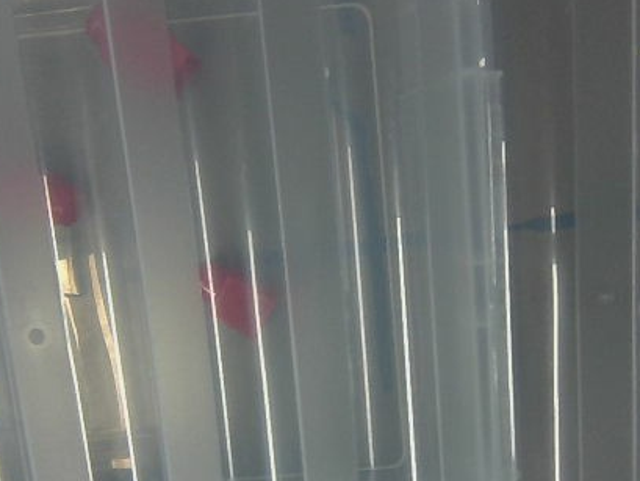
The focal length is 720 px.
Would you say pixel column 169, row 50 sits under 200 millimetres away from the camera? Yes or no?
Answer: No
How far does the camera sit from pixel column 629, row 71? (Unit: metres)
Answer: 0.454 metres
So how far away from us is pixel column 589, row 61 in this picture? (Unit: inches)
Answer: 17.9 inches
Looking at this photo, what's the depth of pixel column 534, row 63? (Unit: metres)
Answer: 0.458 metres
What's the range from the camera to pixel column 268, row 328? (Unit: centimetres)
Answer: 39.4 centimetres
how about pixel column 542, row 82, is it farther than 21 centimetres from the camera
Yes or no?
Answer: Yes
